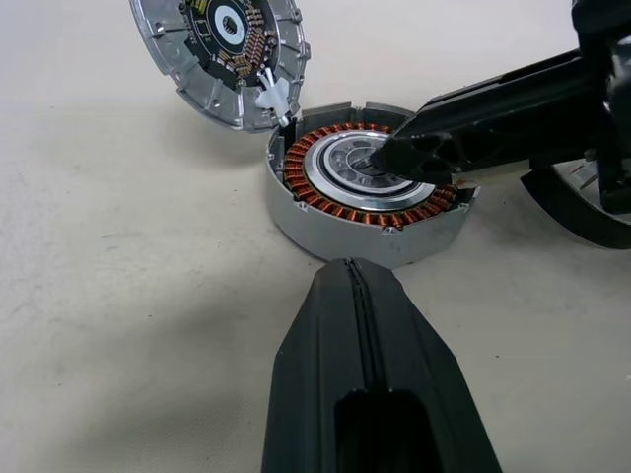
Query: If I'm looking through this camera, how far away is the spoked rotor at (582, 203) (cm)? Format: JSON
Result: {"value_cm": 16.8}
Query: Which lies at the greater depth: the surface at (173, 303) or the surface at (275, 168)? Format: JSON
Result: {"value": "surface at (275, 168)"}
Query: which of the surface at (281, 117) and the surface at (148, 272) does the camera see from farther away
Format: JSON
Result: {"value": "surface at (281, 117)"}
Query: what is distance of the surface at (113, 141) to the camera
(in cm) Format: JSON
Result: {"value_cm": 21.3}
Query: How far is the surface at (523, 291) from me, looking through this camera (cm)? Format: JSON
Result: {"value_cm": 15.7}
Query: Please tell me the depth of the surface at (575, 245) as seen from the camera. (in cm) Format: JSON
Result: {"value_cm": 17.9}
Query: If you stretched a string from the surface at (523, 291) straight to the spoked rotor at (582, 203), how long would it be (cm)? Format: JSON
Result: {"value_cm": 5.0}
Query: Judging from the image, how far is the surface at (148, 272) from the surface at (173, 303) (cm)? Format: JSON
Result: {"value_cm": 1.9}
